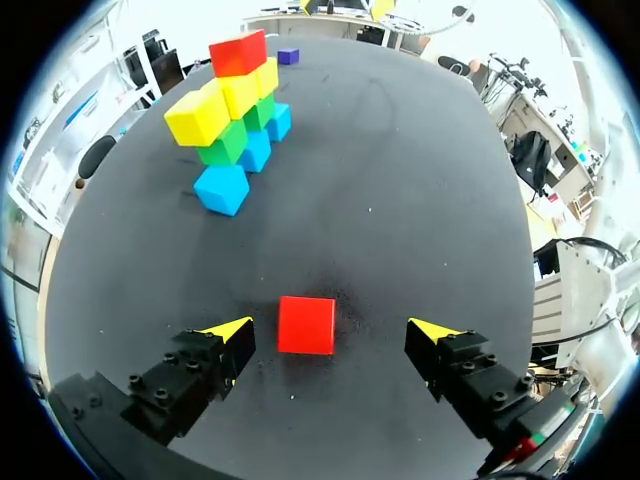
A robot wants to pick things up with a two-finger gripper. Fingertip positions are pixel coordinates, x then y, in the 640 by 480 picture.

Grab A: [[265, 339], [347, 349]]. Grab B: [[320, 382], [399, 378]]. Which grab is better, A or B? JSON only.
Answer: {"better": "A", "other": "misses"}

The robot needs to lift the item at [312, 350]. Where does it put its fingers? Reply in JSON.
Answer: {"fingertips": [[268, 323], [347, 326]]}

